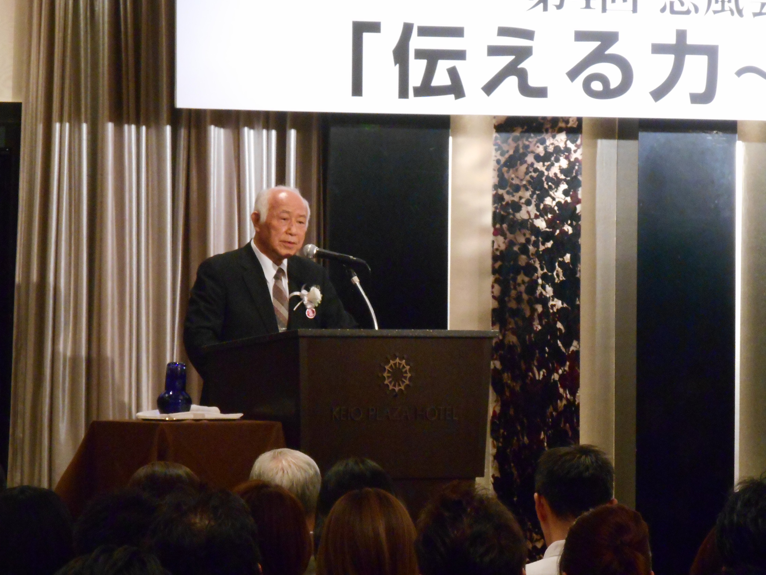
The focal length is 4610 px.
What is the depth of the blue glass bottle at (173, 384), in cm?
1475.0
